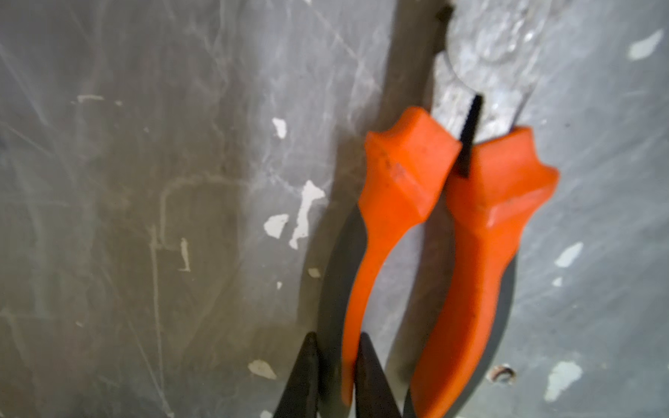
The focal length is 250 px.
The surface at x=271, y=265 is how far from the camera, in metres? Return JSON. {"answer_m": 0.094}
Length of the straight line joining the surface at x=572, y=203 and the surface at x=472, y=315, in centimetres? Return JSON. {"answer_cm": 4.4}
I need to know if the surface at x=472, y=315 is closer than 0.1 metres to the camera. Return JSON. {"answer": true}
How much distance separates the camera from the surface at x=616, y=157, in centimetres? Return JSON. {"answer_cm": 7.1}
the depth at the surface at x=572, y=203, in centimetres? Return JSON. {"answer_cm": 7.6}
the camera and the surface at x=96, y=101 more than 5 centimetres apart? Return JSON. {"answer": true}
